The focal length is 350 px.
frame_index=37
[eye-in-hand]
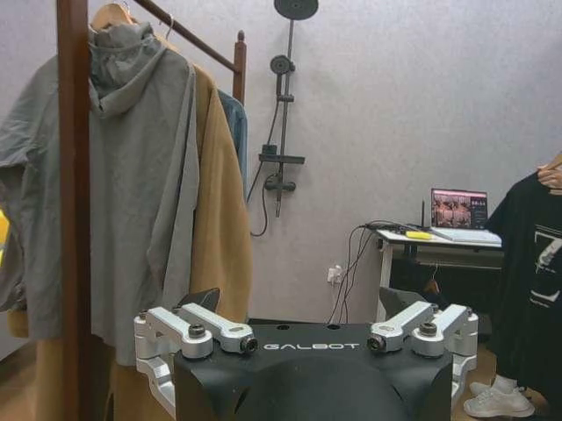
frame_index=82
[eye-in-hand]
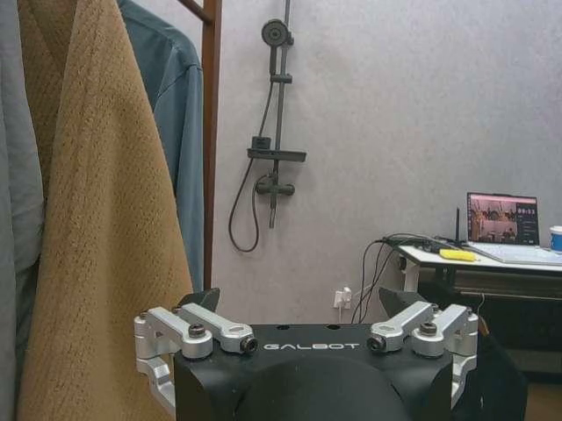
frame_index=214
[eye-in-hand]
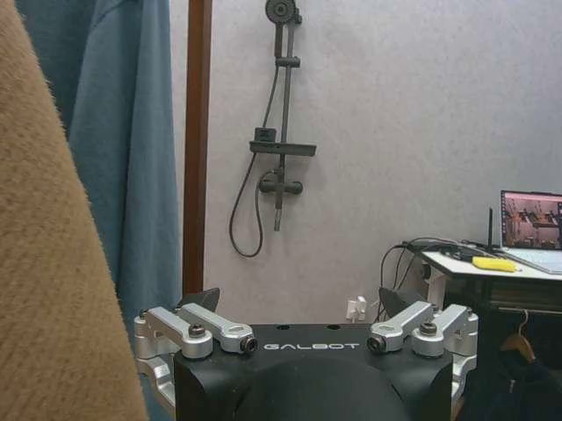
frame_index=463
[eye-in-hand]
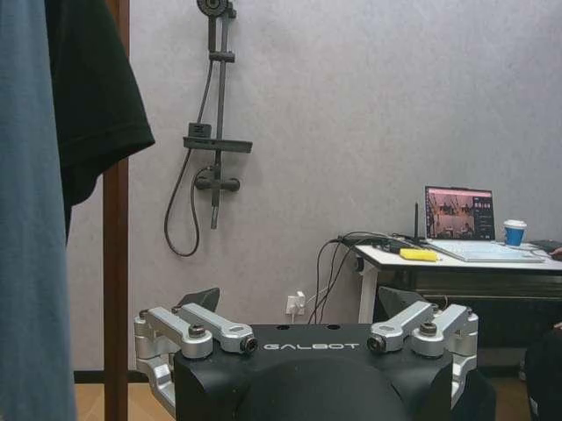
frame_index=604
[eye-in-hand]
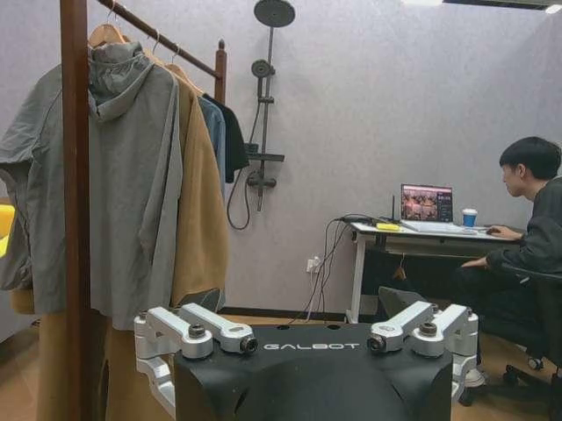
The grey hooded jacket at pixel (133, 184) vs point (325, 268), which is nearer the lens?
the grey hooded jacket at pixel (133, 184)
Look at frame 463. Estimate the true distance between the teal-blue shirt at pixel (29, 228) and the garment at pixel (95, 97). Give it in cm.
13.8 cm
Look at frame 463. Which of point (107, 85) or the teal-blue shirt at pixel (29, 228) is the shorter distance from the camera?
the teal-blue shirt at pixel (29, 228)
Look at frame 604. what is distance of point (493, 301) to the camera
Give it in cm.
150.9 cm
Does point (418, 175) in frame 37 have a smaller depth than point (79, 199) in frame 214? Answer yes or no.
no
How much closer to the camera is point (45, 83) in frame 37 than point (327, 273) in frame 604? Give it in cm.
161.2 cm
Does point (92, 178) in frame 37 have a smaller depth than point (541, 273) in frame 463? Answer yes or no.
yes
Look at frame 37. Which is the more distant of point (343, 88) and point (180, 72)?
point (343, 88)
